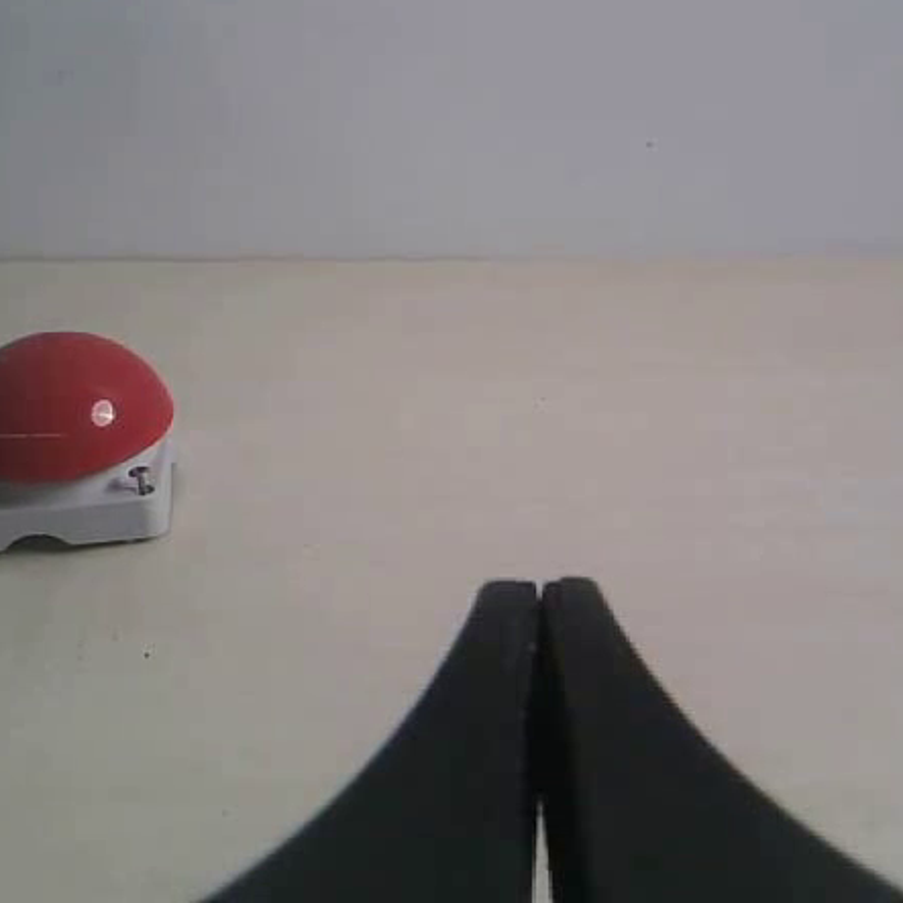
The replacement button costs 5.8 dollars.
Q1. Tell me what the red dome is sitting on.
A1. The red dome is sitting on a white base, which rests on the pale surface.

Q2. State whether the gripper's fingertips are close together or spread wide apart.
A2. The gripper's fingertips are close together, with only a thin gap between them.

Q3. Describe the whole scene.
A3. A pale, mostly empty surface stretches back to a plain greyish wall. A red domed button on a white base sits at the left, partly cut off by the edge of the photo. Two dark gripper fingers reach in from the bottom.

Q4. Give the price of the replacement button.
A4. The replacement button costs 5.8 dollars.

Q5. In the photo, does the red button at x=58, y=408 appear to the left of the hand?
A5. Yes.

